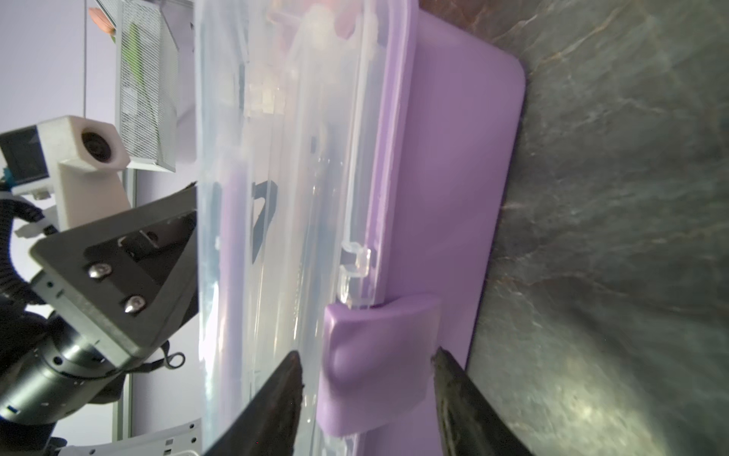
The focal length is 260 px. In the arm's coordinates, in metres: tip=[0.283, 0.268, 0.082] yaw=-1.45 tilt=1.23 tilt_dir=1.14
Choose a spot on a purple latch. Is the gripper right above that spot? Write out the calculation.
Purple latch: pixel (374, 328)
Spot straight below the gripper: (370, 367)
Offset right in the picture ≈ 0.007 m
Offset up in the picture ≈ 0.016 m
Picture right, in the arm's axes = (cos(yaw), sin(yaw)) = (cos(-1.45), sin(-1.45)) = (0.121, -0.993)
Picture up, in the arm's axes = (-sin(yaw), cos(yaw)) = (0.993, 0.121)
Move = offset right · picture right + offset up · picture up = 0.007 · (0.121, -0.993) + 0.016 · (0.993, 0.121) = (0.017, -0.005) m
Target = tip + move = (0.283, 0.268) + (0.017, -0.005) = (0.300, 0.263) m
Length of the move = √(0.017² + (-0.005)²) = 0.018 m
Lined up (within 0.02 m)? 0.018 < 0.02, so yes
